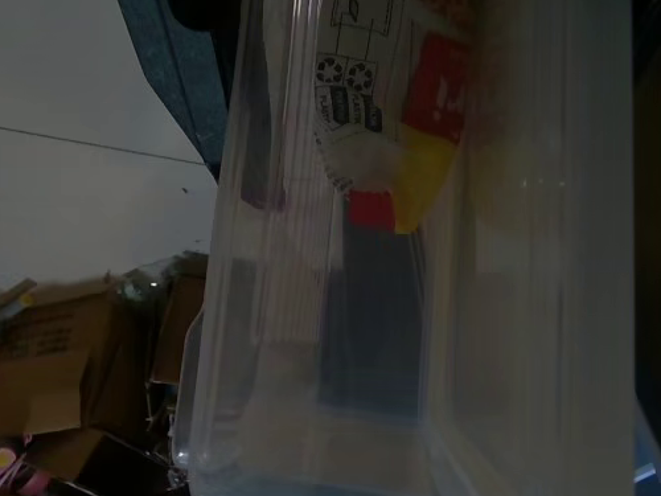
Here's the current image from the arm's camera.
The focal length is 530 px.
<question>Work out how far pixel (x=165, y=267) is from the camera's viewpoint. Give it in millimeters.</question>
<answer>It's roughly 1178 mm from the lens.</answer>
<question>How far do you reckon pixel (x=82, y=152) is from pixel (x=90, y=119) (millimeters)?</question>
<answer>Looks like 73 mm.</answer>
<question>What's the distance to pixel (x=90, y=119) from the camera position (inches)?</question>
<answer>35.9 in or so.</answer>
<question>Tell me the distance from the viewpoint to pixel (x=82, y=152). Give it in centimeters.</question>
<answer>Looks like 95.4 cm.</answer>
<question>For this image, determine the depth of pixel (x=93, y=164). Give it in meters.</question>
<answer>Around 0.973 m.</answer>
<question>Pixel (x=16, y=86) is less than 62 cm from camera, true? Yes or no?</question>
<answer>No</answer>
